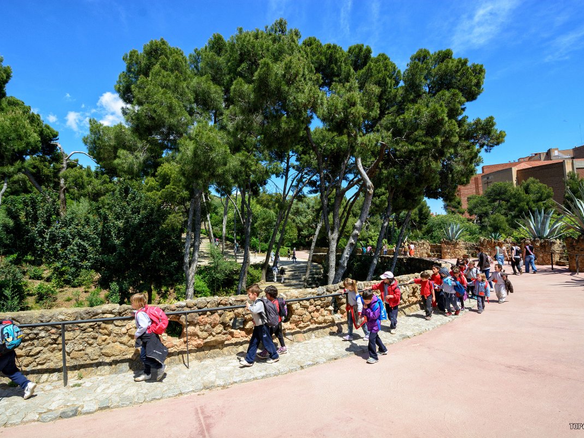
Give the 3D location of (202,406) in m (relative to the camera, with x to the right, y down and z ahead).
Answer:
(-1.22, 2.54, 4.29)

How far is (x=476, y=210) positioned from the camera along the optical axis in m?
49.2

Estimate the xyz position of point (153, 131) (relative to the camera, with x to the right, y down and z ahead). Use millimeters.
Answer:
(-5588, -3518, 12671)

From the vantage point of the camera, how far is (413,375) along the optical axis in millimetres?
5107

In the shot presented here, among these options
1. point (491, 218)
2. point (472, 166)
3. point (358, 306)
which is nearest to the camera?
point (358, 306)

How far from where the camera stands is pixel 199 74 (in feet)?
49.3

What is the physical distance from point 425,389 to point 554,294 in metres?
8.64

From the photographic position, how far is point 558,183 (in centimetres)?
5711

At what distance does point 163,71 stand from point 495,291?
48.1 ft

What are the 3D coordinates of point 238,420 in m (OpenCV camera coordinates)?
(-0.67, 2.51, 3.95)

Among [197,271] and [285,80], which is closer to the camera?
[285,80]

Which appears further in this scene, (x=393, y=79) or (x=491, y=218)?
(x=491, y=218)

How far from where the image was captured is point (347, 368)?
545cm

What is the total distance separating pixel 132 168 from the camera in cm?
1294

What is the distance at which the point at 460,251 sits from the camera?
24465 millimetres

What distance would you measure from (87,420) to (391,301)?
5.92 metres

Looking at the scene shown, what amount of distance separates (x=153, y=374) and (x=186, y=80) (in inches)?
479

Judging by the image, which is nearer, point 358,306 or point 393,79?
point 358,306

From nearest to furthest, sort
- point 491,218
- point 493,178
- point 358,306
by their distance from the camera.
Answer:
point 358,306, point 491,218, point 493,178

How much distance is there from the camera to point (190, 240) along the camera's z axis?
13508mm

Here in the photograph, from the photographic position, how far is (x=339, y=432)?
368 centimetres

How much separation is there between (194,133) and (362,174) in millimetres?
6091

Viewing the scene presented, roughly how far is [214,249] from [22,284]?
8.35 metres
